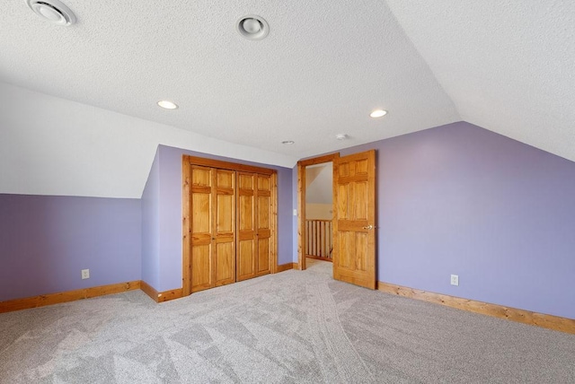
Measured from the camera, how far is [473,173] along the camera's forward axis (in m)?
2.76

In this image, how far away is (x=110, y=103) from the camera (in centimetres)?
236

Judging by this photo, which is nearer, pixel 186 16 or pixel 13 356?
pixel 186 16

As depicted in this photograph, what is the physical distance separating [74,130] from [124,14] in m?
1.93

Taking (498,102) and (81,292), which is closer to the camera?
(498,102)

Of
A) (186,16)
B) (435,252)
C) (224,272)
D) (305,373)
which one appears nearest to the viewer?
(186,16)

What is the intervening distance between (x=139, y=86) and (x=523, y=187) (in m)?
3.90

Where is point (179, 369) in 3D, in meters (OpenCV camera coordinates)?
(-0.80, 1.32, 1.73)

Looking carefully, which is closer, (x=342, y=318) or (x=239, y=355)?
(x=239, y=355)

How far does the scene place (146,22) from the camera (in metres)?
1.33

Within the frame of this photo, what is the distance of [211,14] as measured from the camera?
1.26 metres

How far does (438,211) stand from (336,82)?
86.4 inches

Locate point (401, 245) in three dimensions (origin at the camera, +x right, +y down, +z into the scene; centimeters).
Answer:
(161, 76, 330)

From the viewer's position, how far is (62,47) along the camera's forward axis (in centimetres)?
153

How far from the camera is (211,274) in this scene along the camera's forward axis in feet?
11.7

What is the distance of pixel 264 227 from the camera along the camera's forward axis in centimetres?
436

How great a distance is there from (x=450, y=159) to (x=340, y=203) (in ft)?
5.35

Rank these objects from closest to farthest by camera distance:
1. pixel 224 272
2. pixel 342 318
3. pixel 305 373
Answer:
1. pixel 305 373
2. pixel 342 318
3. pixel 224 272

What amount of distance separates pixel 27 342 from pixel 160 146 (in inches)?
89.7

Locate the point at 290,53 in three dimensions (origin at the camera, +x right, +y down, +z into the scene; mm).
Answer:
(21, -936, 1573)

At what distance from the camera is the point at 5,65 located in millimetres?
1738

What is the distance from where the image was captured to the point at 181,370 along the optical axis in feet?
5.61

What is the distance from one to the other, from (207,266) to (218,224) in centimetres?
64
